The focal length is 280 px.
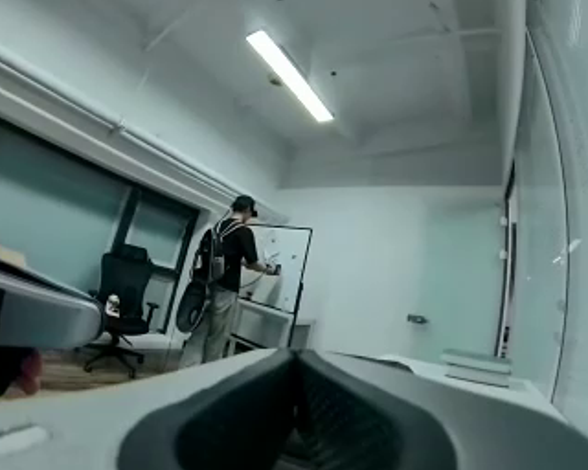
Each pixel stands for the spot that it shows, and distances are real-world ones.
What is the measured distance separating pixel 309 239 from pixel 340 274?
75.1cm

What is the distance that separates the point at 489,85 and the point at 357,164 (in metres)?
1.949

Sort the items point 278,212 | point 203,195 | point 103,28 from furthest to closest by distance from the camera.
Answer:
1. point 278,212
2. point 203,195
3. point 103,28

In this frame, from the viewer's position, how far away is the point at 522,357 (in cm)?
108.6

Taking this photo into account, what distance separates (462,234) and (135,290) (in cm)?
349.2

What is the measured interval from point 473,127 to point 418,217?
4.461 ft

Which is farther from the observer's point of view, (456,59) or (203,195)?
(203,195)

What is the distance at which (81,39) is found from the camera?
1957 millimetres

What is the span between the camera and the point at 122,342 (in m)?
2.490

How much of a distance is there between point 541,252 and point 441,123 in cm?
276.9

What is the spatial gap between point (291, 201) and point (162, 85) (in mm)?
2415

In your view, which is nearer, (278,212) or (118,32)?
(118,32)

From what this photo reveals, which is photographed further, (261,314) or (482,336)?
(261,314)

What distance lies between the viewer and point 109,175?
280.3 cm

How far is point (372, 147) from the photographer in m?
3.689

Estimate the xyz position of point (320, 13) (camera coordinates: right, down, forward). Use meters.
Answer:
(0.243, -2.048, 2.123)

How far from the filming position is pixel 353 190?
3679 mm

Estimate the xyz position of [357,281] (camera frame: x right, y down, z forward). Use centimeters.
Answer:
(75.8, 56.8, 327.8)

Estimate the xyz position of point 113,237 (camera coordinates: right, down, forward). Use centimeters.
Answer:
(-210.1, 5.6, 291.7)

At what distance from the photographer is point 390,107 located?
10.583 ft

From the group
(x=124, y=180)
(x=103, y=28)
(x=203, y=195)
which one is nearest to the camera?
(x=103, y=28)

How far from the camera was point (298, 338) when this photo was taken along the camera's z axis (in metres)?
3.343

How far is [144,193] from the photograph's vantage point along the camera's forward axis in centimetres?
317.1
